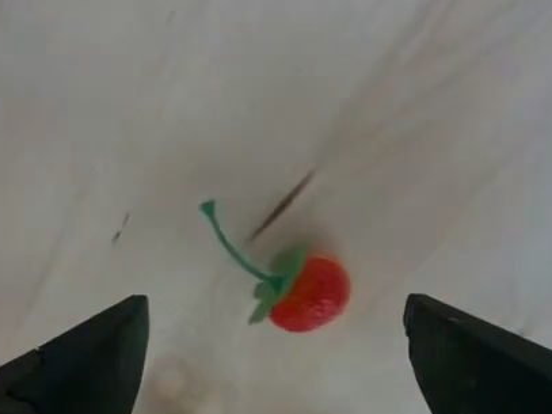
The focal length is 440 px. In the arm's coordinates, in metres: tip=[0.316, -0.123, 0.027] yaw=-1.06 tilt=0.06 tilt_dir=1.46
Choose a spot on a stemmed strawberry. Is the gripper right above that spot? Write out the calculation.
Stemmed strawberry: pixel (305, 291)
Spot straight below the gripper: (260, 268)
Offset right in the picture ≈ 0.013 m
Offset up in the picture ≈ -0.005 m
Picture right, in the arm's axes = (cos(yaw), sin(yaw)) = (cos(-1.06), sin(-1.06)) = (0.489, -0.872)
Picture up, in the arm's axes = (-sin(yaw), cos(yaw)) = (0.872, 0.489)
Move = offset right × picture right + offset up × picture up = 0.013 × (0.489, -0.872) + (-0.005) × (0.872, 0.489) = (0.002, -0.014) m
New position = tip + move = (0.316, -0.123) + (0.002, -0.014) = (0.318, -0.137) m
Length of the move = √(0.002² + (-0.014)²) = 0.014 m
Lined up (within 0.02 m)? 0.014 < 0.02, so yes
